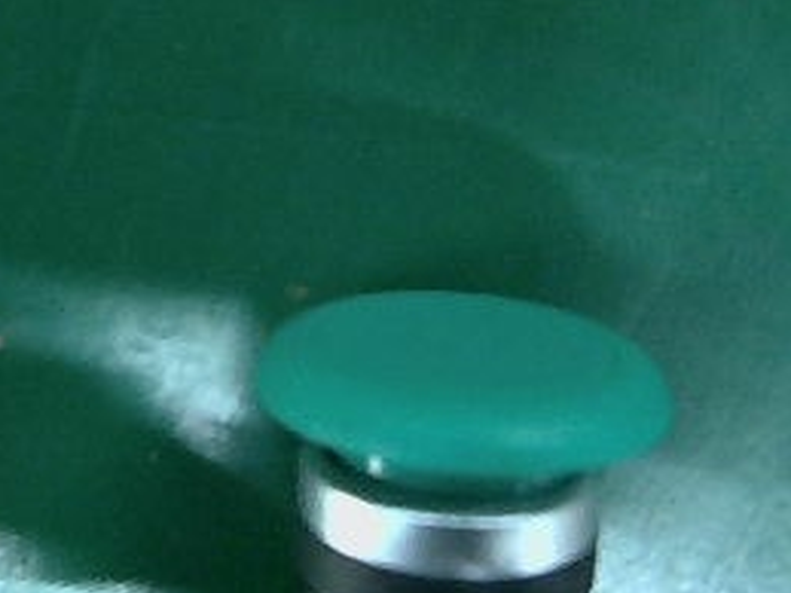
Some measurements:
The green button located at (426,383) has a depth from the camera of 13.2 centimetres.
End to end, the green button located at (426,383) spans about 3.9 centimetres.
